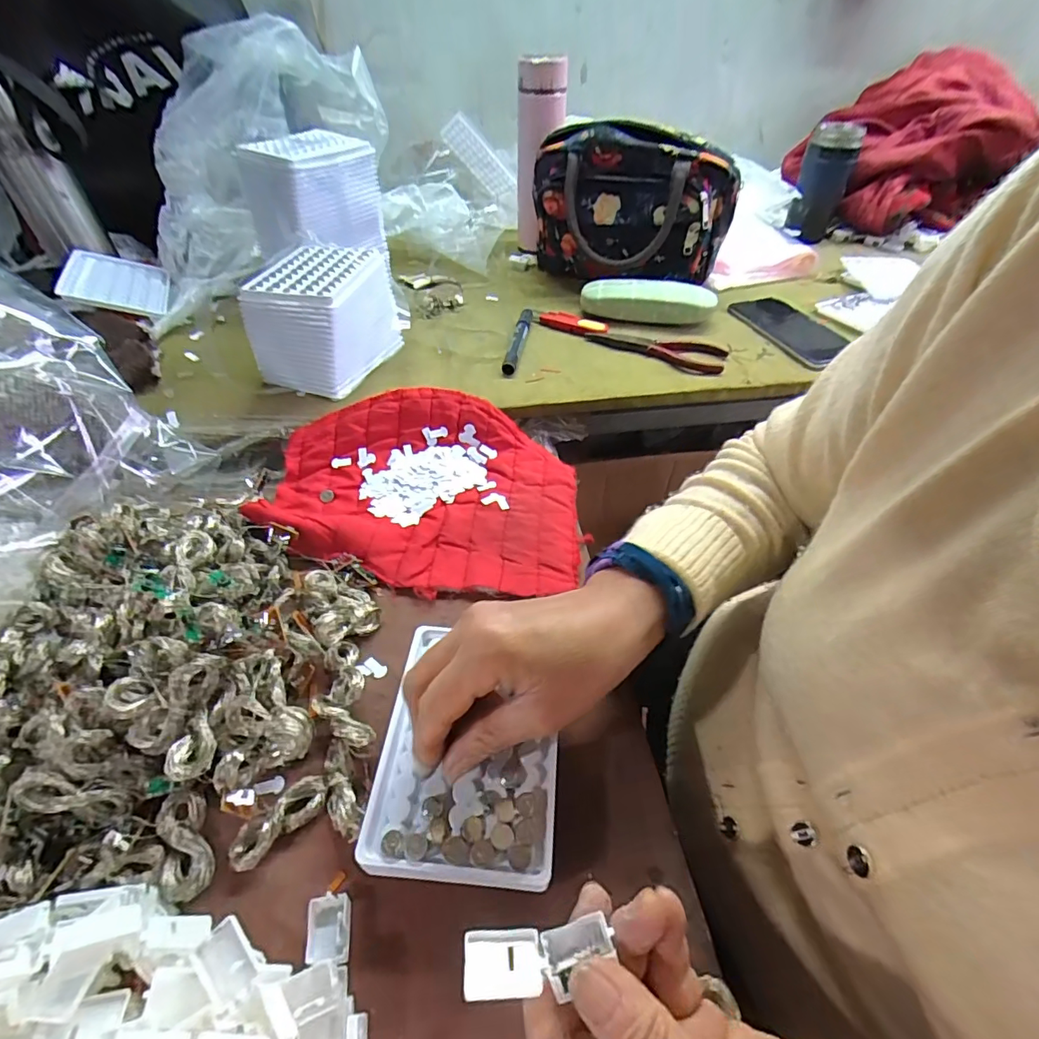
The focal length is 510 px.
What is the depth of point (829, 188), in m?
0.748
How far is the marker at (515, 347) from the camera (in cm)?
57.3
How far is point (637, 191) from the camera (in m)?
0.586
